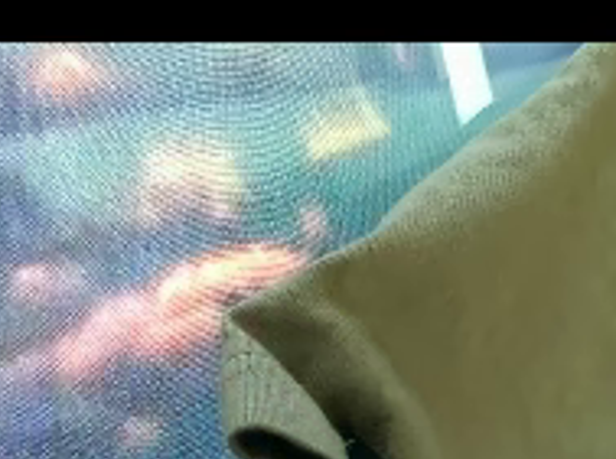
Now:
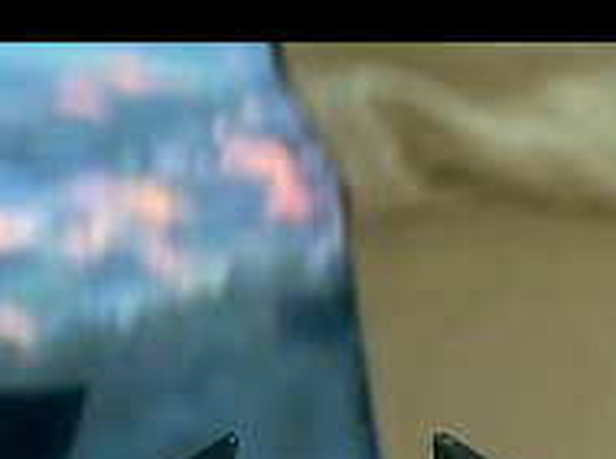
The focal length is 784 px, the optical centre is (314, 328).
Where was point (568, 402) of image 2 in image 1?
out of view
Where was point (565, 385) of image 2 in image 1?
out of view
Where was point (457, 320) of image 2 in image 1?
out of view
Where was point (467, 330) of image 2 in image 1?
out of view
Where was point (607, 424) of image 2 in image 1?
out of view
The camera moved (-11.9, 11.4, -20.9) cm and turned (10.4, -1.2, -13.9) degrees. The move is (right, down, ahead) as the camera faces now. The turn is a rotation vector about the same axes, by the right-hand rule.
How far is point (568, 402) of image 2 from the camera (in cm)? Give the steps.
Match in image 1: out of view, so can't triangulate
Depth by eye: about 40.4 cm
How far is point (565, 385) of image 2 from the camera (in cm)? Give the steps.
Match in image 1: out of view, so can't triangulate
Depth by eye: about 40.3 cm
